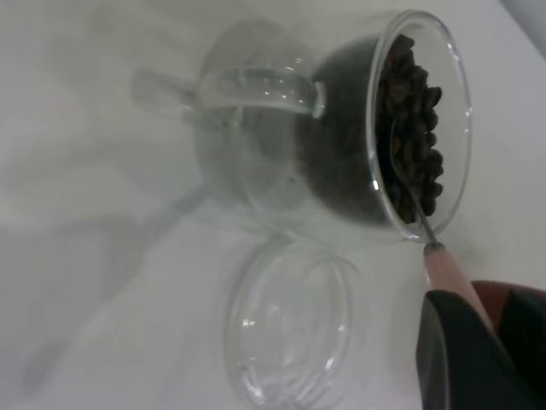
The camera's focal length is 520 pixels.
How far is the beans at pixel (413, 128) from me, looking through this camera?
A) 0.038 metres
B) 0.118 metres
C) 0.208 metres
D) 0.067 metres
C
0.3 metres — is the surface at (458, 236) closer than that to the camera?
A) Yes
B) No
B
